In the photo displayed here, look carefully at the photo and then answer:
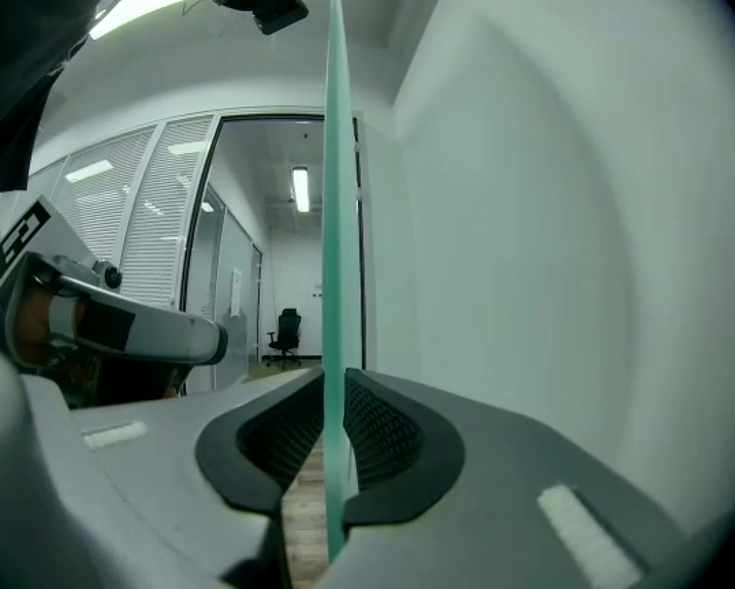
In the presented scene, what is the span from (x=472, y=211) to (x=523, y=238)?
0.209 m

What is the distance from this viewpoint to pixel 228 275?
207.7 centimetres

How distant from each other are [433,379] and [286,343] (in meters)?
3.009

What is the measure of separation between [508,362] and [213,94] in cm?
200.4

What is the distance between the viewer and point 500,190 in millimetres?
484

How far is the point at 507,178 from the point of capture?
455 mm

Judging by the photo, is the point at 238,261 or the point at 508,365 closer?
the point at 508,365

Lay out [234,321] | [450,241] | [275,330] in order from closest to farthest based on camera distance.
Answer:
[450,241]
[234,321]
[275,330]

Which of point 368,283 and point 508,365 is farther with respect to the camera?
point 368,283

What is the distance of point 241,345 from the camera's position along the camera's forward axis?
8.364 ft

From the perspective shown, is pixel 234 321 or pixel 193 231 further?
pixel 234 321

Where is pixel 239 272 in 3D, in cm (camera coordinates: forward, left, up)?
(243.3, 170.4, 26.7)

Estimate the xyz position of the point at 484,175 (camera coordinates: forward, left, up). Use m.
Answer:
(0.526, -0.360, 0.343)

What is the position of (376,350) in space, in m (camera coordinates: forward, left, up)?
(0.857, -0.039, -0.233)

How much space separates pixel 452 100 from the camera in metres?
0.562

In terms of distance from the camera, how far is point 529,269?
43.7cm

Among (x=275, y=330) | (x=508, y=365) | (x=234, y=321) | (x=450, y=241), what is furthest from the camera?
(x=275, y=330)

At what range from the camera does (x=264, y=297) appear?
3.695 metres

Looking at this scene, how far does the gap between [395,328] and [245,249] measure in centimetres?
268.2

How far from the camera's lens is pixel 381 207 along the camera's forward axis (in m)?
0.922

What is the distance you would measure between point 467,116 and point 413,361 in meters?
0.960

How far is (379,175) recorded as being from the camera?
3.075ft

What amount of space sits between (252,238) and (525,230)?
3395mm
